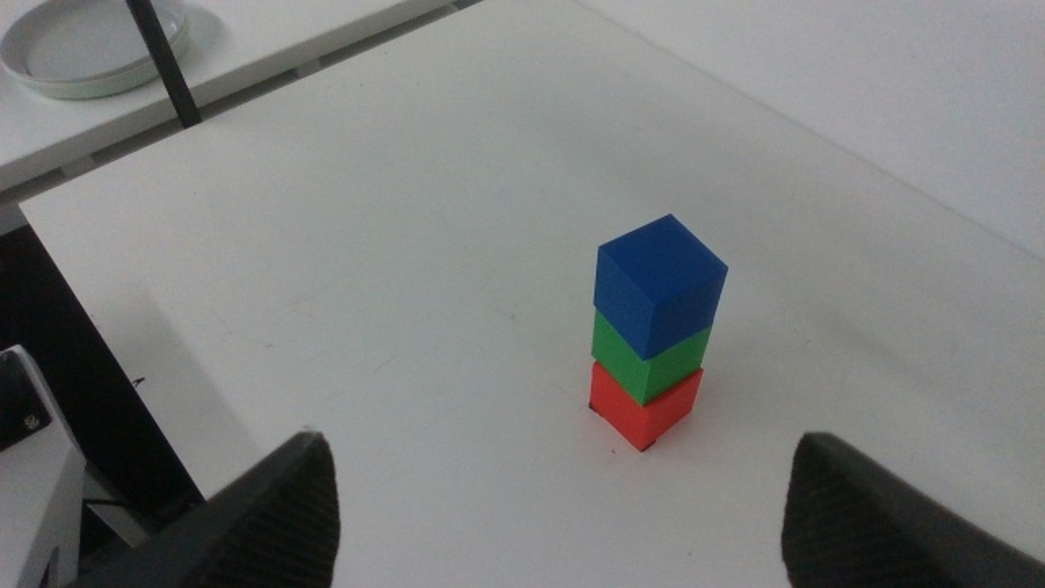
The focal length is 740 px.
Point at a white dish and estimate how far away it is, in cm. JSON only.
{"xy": [74, 54], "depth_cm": 76.1}
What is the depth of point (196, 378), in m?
0.518
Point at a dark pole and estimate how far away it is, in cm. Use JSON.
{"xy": [157, 49], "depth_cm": 64.1}
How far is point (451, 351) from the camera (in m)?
0.532
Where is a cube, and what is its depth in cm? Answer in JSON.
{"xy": [658, 270], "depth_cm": 38.0}
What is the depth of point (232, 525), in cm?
8.5
